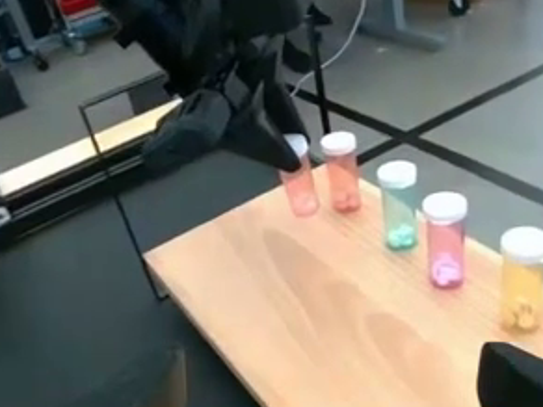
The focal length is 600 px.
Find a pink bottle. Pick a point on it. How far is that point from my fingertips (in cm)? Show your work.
Where the fingertips would meet: at (330, 365), depth ≈ 10.9 cm
Pink bottle: at (445, 205), depth ≈ 37.6 cm
Forward = object depth - fingertip depth = 37.6 - 10.9 = 26.7 cm
Right of the fingertips ≈ 9.8 cm
Down from the fingertips ≈ -5.5 cm
Total distance = sqrt(forward^2 + right^2 + down^2) = sqrt(26.7^2 + 9.8^2 + (-5.5)^2) = 29.0 cm
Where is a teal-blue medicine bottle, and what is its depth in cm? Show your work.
Pixel: (395, 173)
Edges: (395, 160), (398, 249)
Size in pixels = sqrt((398 - 395)^2 + (249 - 160)^2) = 89 px
Physical size ≈ 6.6 cm
Distance from the camera = focal length * physical size / size in pixels = 600 * 6.6 / 89 = 44.5 cm
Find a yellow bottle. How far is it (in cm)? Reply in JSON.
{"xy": [527, 244], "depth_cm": 33.3}
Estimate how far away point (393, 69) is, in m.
2.927
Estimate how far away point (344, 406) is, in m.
0.346
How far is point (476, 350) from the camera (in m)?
0.357
